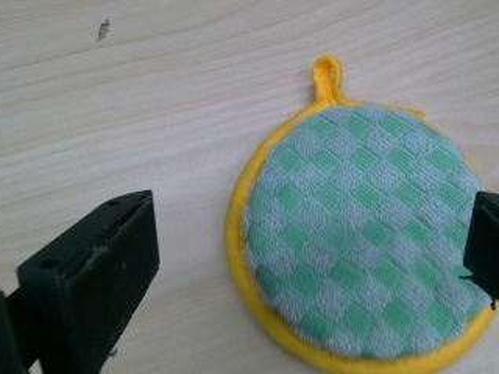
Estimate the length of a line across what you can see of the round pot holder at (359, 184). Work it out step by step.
Real size ≈ 12.1 cm
Opposite edges: (250, 160), (488, 323)
Size in the image = sqrt((488 - 250)^2 + (323 - 160)^2) = 288 px
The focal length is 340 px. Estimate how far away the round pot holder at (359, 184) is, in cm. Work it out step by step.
Depth = focal length * real size / size in the image = 340 * 12.1 / 288 = 14.3 cm
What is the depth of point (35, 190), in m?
0.17
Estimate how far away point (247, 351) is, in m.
0.15
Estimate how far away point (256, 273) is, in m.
0.14
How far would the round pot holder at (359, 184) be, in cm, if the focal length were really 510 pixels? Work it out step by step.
Depth = focal length * real size / size in the image = 510 * 12.1 / 288 = 21.4 cm
